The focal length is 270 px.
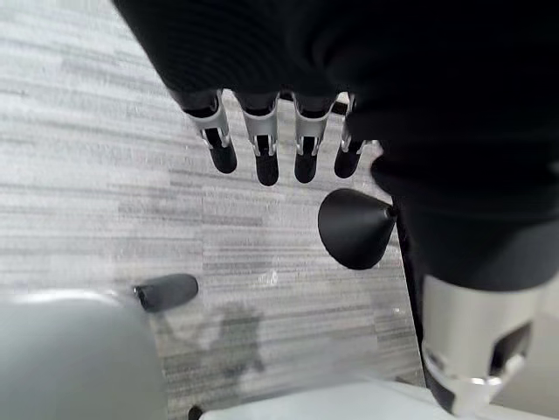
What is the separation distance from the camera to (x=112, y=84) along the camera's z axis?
1.856 ft

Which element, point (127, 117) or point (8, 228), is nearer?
point (8, 228)

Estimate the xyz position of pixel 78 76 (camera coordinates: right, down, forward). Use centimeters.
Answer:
(-41.4, -29.7, 54.6)

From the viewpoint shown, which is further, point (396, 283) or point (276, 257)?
point (396, 283)

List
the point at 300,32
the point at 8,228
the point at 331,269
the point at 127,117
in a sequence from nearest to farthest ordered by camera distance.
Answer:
the point at 300,32
the point at 8,228
the point at 127,117
the point at 331,269

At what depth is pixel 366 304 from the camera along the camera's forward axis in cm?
70.3

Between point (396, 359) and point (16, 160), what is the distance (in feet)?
3.019

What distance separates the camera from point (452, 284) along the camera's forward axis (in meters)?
0.071

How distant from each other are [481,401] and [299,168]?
165mm

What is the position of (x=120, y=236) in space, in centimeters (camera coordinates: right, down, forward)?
(-31.6, 2.1, 52.4)

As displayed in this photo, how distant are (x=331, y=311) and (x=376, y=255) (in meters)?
0.204

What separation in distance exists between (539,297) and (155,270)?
1.868 ft

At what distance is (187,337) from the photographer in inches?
21.14

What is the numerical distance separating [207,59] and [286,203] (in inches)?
23.59

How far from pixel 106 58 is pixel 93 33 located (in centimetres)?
5.8

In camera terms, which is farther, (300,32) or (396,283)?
(396,283)

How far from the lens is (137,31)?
0.065 meters

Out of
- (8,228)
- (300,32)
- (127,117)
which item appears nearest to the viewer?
(300,32)

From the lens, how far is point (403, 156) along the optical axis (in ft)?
0.215

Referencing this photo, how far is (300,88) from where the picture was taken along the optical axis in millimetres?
79

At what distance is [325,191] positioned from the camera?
28.40 inches

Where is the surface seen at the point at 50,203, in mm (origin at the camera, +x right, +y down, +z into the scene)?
(-426, -40, 496)

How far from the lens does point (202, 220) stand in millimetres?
585
